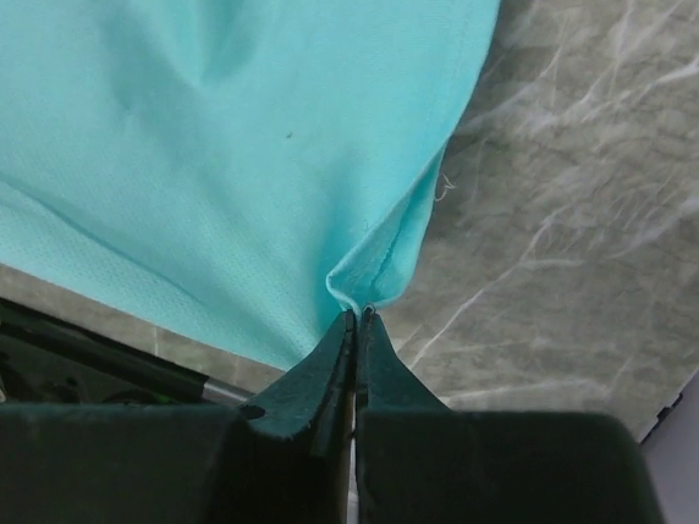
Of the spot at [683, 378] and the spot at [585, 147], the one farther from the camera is the spot at [683, 378].
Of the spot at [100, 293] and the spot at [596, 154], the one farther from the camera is the spot at [100, 293].
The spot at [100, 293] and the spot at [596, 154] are 24cm apart.
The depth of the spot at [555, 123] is 20cm.
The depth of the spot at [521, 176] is 21cm.
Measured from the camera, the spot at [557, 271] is 22cm away.
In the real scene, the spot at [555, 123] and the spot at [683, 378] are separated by 15cm, point to point.
